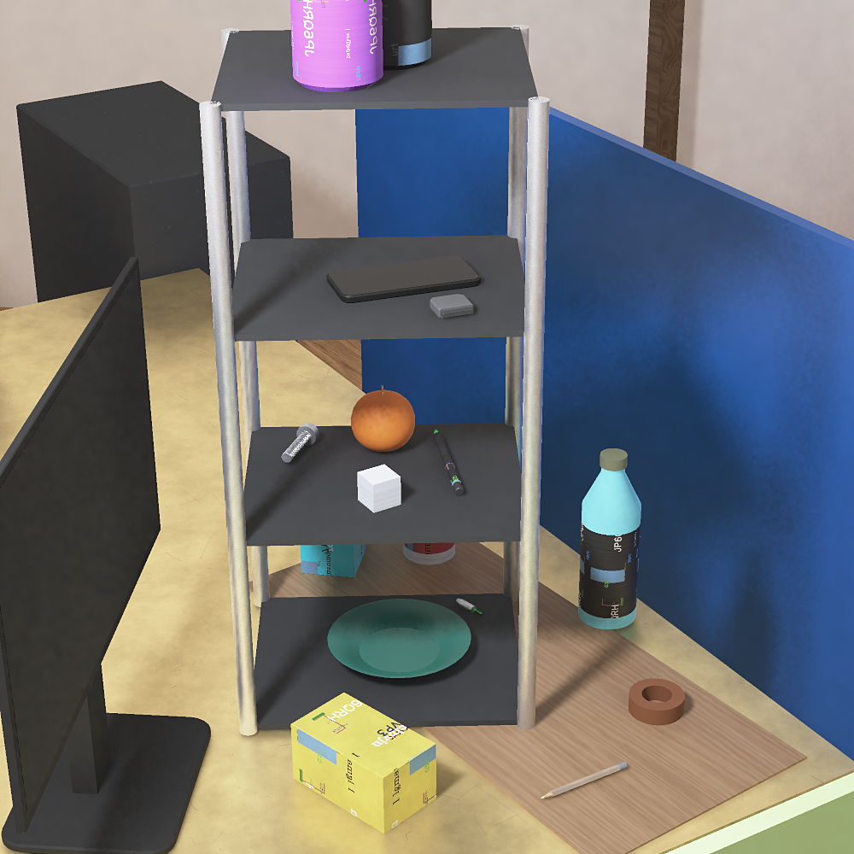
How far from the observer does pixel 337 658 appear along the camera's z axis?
2005mm

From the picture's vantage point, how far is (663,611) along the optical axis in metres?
2.70

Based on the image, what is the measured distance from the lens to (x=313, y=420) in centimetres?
258.7

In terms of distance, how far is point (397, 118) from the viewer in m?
3.03

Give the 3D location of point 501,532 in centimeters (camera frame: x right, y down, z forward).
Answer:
(7.4, 10.5, 184.4)

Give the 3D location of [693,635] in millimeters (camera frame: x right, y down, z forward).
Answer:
(382, 299, 2647)

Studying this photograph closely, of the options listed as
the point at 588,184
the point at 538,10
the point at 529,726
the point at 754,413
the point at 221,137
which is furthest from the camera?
the point at 538,10

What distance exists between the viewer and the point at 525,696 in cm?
191.4

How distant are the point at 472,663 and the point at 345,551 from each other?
0.803 ft

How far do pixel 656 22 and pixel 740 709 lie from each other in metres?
2.40

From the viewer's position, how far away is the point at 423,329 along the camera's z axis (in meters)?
1.74

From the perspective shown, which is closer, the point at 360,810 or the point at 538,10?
the point at 360,810

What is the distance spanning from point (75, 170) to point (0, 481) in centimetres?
182.2

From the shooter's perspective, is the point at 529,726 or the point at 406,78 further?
the point at 529,726

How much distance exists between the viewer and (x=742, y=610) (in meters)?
2.53

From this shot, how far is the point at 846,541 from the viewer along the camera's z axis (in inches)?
90.65

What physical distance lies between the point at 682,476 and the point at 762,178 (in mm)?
2026
